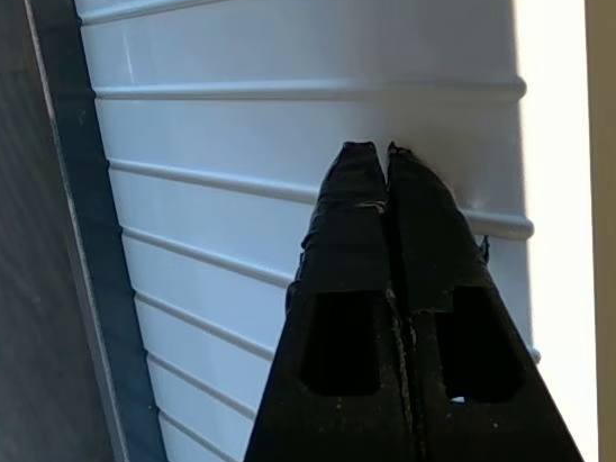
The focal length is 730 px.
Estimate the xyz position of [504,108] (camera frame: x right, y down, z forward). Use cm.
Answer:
(3.3, -2.1, 11.9)

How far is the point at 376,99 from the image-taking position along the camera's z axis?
0.448 ft

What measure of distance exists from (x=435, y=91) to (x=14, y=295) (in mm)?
412

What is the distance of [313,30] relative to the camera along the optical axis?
0.474 ft

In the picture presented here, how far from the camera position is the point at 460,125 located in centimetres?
12.6

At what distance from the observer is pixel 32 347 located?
48.6 cm

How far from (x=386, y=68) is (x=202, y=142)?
0.07m

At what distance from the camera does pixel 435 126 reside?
0.13 metres

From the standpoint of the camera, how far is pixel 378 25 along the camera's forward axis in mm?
132

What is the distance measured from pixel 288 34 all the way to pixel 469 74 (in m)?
0.04

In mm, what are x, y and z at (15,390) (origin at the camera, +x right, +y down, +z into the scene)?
(-195, 106, 483)

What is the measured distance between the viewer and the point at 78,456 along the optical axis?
52.1cm

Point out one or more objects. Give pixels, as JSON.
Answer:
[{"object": "dark bar handle", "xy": [87, 231]}]

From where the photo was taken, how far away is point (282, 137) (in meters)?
0.16

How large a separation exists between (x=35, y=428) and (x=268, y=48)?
1.385 ft
